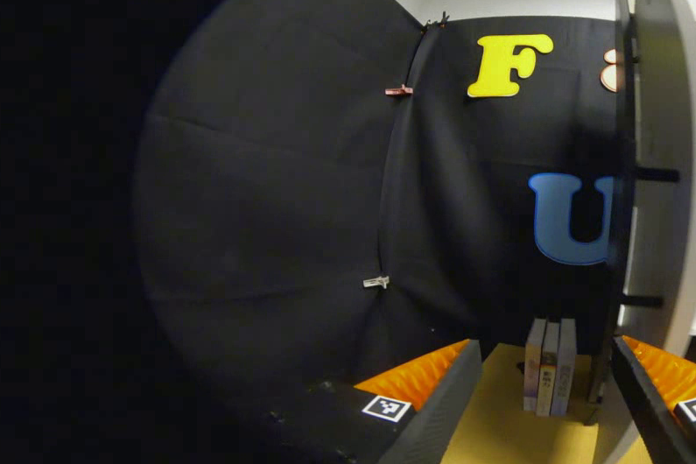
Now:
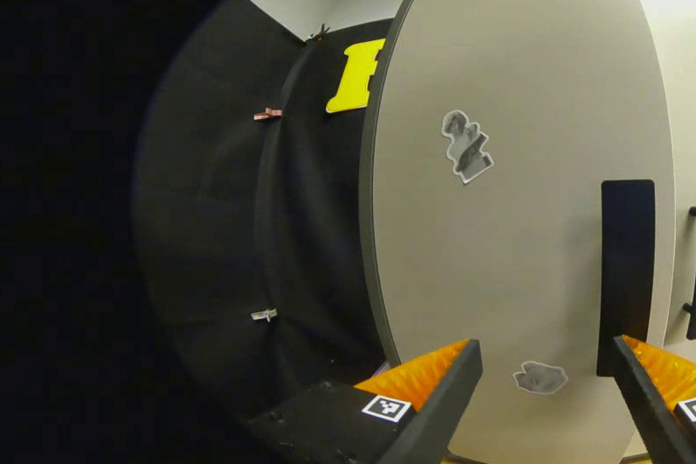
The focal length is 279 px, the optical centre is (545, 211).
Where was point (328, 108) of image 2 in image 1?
[470, 92]
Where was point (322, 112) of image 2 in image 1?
[463, 95]
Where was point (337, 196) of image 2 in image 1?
[480, 174]
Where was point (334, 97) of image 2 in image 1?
[475, 83]
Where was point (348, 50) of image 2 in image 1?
[481, 40]
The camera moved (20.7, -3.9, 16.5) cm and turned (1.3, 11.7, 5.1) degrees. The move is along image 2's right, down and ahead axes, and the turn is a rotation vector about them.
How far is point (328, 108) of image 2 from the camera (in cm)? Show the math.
In image 1: (470, 92)
Lens distortion: too large to triangulate
Depth ≈ 61.3 cm
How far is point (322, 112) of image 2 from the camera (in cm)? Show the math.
In image 1: (463, 95)
Lens distortion: too large to triangulate
Depth ≈ 60.8 cm
